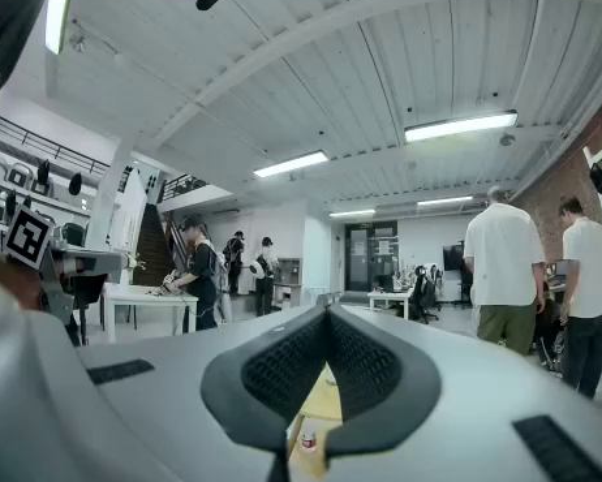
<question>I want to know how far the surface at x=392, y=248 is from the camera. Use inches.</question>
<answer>209.4</answer>
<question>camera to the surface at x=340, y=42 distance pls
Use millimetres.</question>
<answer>1129</answer>
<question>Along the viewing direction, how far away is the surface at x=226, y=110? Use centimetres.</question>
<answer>210.4</answer>
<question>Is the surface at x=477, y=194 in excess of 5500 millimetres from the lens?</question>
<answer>no</answer>
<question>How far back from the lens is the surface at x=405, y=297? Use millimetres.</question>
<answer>2535</answer>
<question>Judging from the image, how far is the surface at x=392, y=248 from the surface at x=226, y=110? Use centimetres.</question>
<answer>517.7</answer>
